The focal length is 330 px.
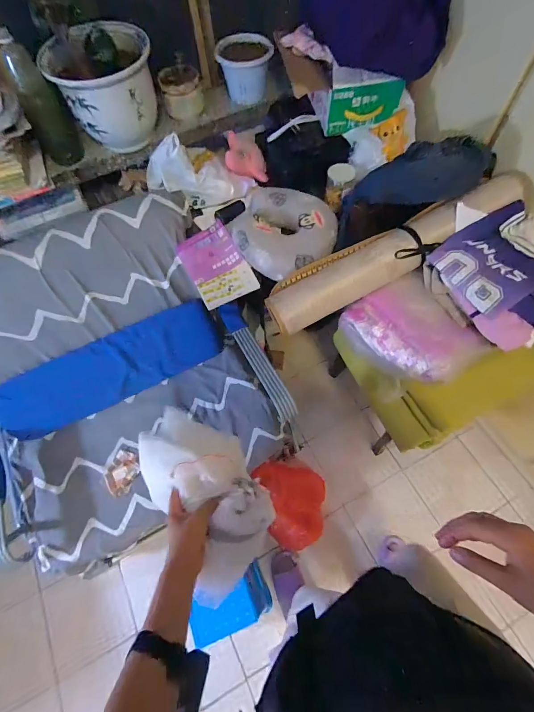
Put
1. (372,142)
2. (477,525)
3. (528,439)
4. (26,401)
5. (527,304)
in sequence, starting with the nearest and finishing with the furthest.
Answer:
1. (477,525)
2. (527,304)
3. (372,142)
4. (26,401)
5. (528,439)

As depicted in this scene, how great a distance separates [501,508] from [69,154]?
6.093ft

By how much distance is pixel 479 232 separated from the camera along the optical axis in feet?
2.592

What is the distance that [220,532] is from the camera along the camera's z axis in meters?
0.541

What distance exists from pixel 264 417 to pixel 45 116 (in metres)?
1.003

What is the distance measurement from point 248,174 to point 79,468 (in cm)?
108.1

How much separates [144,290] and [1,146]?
1.486 feet

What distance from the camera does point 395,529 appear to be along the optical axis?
1.273 metres

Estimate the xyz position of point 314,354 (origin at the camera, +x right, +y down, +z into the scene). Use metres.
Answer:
(0.220, -0.005, 1.527)

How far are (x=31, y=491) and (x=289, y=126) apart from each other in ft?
4.443

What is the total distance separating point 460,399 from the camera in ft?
4.428

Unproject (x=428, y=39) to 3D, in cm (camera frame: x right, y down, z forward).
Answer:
(37.7, -73.5, 77.3)

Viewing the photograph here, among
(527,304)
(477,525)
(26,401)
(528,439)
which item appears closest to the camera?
(477,525)

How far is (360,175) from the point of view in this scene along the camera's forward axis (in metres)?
0.950

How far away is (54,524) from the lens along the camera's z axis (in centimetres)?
102.4

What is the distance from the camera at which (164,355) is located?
116.8 cm

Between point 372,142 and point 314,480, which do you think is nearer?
point 372,142

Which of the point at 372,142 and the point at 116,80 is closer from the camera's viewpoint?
the point at 116,80

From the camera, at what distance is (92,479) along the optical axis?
1072 mm

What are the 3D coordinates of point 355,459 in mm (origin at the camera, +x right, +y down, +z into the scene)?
(373, 437, 1399)

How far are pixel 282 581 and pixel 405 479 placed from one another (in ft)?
1.973

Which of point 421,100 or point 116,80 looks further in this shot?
point 421,100

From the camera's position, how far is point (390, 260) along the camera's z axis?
80.2 centimetres
